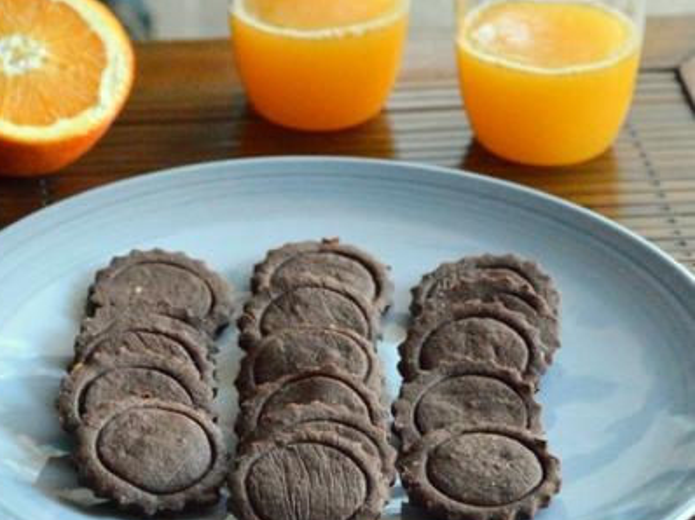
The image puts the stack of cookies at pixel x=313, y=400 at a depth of 80.9 cm.
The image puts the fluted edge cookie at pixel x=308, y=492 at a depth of 77.4 cm.
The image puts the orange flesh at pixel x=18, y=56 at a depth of 97.8 cm.
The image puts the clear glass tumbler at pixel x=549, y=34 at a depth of 99.6 cm.
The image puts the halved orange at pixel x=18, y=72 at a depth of 97.5 cm.
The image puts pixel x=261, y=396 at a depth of 81.4 cm.
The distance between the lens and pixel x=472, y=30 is 100.1 cm.
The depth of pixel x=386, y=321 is 88.3 cm.
